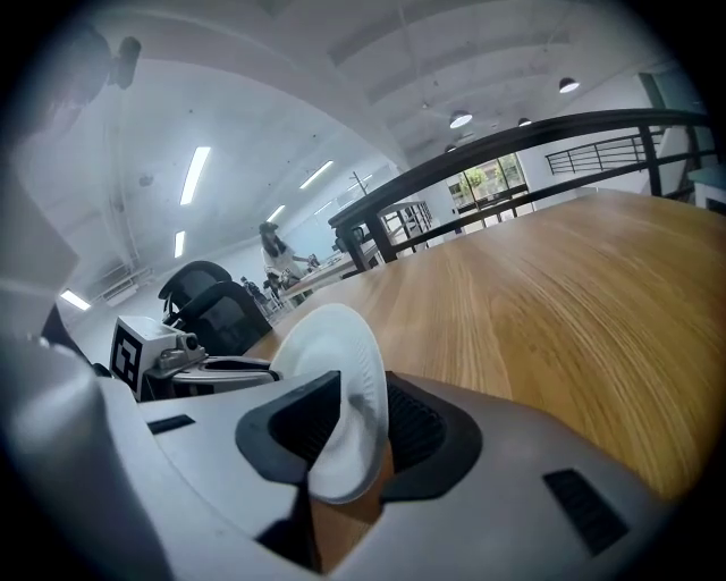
The spot at (267, 215) — depth? Tell me briefly. From where the picture was taken, the spot at (267, 215) is about 571.3 centimeters away.
The spot at (505, 205) — depth? Tell me briefly. From where the picture was taken, the spot at (505, 205) is about 47.2 centimeters away.
The spot at (372, 133) — depth? Tell me briefly. From where the picture was taken, the spot at (372, 133) is about 219.0 centimeters away.
The spot at (489, 193) — depth? Tell me briefly. From where the picture was taken, the spot at (489, 193) is about 574.9 centimeters away.
The spot at (503, 387) — depth? Tell me briefly. From where the picture was taken, the spot at (503, 387) is about 9.8 centimeters away.
The spot at (373, 320) — depth? Tell me briefly. From where the picture was taken, the spot at (373, 320) is about 29.6 centimeters away.
What distance is there between the spot at (373, 320) and the spot at (267, 215)? Tell me briefly. The distance from the spot at (373, 320) to the spot at (267, 215) is 706.1 centimeters.
So how far away from us is the spot at (486, 375) in this picture? Tell me briefly. In this image, the depth of the spot at (486, 375) is roughly 11.6 centimeters.
